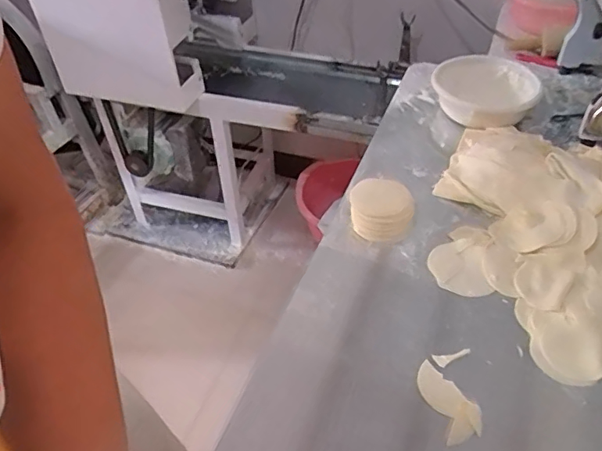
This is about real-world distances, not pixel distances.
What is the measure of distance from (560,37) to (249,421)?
1031 mm

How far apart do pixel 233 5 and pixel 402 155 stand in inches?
38.52

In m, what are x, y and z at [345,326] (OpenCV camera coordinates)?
(0.054, 0.122, 0.622)

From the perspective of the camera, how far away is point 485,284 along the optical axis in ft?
2.187

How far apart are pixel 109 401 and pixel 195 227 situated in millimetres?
1640

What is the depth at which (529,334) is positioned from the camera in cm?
60.3

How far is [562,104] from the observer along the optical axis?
99.9 centimetres

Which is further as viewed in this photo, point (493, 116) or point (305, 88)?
point (305, 88)

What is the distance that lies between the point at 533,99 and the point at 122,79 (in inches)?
42.35

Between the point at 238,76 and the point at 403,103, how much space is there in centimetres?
85.7

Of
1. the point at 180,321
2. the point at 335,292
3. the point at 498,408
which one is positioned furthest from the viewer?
the point at 180,321

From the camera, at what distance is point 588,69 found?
1.063 meters

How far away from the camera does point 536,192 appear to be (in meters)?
0.749

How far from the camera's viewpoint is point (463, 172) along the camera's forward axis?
822mm

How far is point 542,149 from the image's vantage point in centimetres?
85.2

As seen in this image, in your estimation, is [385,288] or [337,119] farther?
[337,119]

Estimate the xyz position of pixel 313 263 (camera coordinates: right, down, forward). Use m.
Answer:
(0.018, 0.051, 0.702)

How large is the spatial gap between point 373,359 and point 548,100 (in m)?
0.741

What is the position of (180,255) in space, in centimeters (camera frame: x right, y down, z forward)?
(-42.1, 10.9, 187.3)

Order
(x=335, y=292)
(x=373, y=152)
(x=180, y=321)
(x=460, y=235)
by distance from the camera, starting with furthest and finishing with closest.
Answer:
(x=180, y=321) > (x=373, y=152) > (x=460, y=235) > (x=335, y=292)

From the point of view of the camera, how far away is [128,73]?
1464mm

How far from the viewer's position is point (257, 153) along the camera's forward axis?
207.5 centimetres

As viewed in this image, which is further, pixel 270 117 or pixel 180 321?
pixel 180 321
